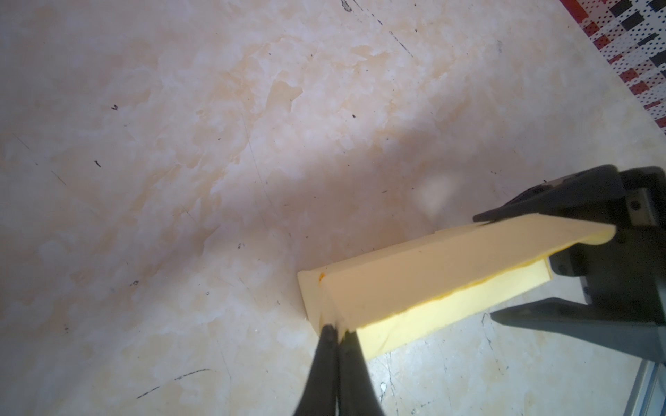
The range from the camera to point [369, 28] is 28.7 centimeters.
